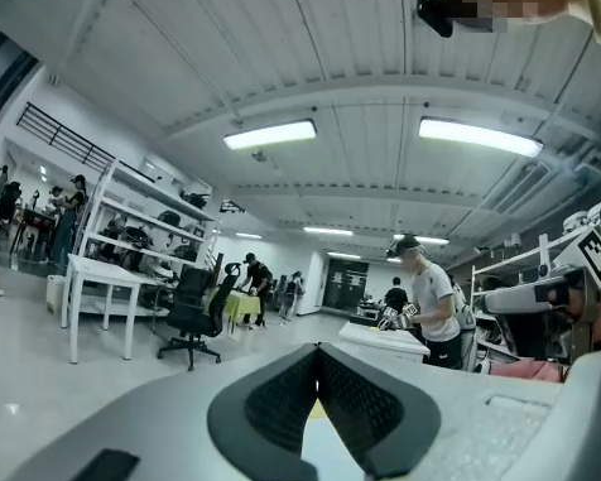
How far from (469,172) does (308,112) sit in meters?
2.287

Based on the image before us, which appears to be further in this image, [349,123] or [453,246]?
[453,246]

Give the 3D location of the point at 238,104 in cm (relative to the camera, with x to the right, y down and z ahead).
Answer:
(-75.4, -158.9, 193.9)

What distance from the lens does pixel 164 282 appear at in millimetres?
2418

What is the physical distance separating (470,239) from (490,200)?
181.9cm

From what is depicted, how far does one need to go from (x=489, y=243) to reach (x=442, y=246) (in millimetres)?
1135

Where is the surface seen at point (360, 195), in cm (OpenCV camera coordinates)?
(102.3, -79.2, 313.9)

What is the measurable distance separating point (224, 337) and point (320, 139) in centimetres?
319.6

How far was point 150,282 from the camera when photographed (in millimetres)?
2217

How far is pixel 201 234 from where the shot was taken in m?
3.245

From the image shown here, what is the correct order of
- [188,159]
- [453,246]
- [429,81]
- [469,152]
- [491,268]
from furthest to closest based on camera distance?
[453,246]
[188,159]
[491,268]
[469,152]
[429,81]

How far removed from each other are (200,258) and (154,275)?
1.043 m

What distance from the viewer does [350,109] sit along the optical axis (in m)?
1.800

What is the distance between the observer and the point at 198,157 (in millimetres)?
3283

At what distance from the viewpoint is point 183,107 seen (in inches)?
84.28

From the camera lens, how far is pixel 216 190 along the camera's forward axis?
3799 millimetres

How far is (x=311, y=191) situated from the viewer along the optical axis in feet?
11.520

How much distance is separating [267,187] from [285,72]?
2.523 meters

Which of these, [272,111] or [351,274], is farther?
[351,274]

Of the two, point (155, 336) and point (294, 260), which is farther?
point (294, 260)

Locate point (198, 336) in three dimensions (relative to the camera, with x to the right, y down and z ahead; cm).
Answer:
(-110.6, 101.5, 181.2)

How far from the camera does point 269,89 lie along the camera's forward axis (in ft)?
5.775

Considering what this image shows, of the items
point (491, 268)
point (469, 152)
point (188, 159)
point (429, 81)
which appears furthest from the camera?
point (188, 159)
